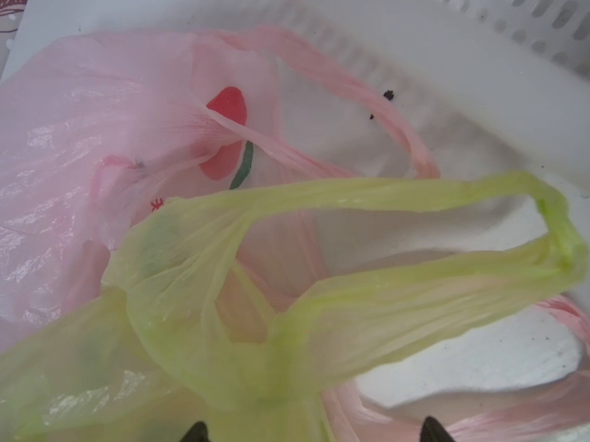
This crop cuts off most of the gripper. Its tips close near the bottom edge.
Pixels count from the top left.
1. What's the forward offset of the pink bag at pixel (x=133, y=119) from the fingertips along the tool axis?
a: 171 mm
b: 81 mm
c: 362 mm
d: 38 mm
a
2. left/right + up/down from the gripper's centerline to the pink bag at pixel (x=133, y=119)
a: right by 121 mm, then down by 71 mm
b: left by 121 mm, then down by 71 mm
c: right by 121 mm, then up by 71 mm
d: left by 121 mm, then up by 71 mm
d
